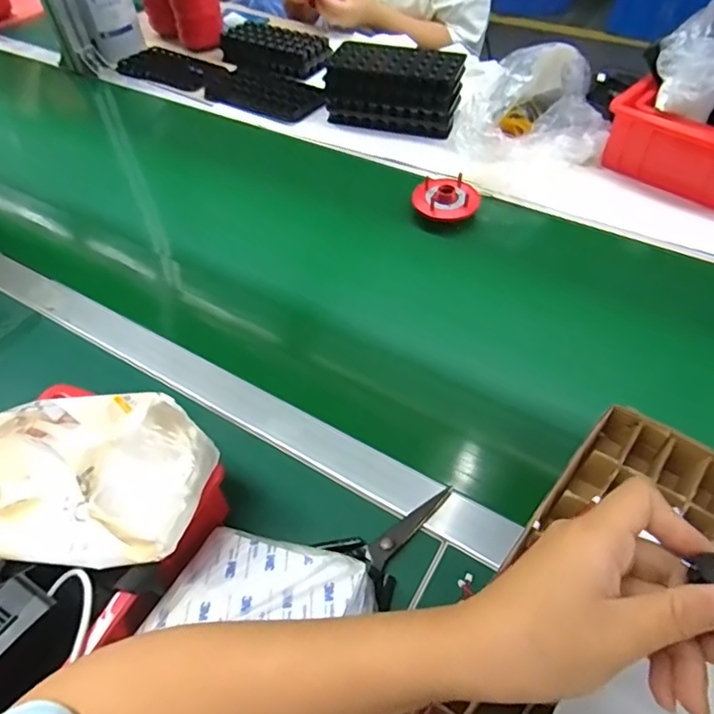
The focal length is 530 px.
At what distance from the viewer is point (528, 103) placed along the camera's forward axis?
79.9 cm

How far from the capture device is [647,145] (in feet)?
2.274

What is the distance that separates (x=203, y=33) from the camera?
1.062 metres

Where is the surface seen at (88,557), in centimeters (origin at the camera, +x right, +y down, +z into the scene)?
(-17.7, 13.2, 35.2)

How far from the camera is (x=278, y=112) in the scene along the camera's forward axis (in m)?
0.883

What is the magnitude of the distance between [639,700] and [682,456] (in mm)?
182

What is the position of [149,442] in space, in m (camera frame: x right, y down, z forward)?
(-0.133, 0.055, 0.344)

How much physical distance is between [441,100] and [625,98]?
0.805 ft

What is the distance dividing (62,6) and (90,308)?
0.722m

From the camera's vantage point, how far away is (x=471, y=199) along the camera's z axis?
2.210 ft

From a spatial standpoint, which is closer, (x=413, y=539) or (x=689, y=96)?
(x=413, y=539)

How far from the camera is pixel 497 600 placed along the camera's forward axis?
9.07 inches

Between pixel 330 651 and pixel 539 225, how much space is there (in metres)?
0.975

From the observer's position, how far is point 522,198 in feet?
2.306

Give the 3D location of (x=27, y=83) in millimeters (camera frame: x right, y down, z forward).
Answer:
(-1027, -854, 1666)

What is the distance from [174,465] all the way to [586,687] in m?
0.258

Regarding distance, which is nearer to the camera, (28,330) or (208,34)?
(28,330)

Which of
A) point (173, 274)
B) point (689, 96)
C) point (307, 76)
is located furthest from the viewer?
point (173, 274)

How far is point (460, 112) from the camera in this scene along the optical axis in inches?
30.77

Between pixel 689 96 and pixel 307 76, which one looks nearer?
pixel 689 96

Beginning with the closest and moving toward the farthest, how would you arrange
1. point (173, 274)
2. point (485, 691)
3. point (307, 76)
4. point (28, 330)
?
point (485, 691)
point (28, 330)
point (307, 76)
point (173, 274)

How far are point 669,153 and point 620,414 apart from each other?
0.435m

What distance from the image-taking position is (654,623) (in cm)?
20.6
